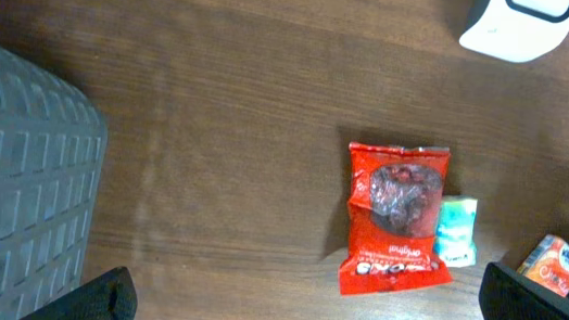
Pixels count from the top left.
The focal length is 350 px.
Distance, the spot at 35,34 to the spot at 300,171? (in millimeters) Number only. 308
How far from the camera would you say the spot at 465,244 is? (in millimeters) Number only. 364
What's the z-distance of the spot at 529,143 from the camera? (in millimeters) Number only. 393
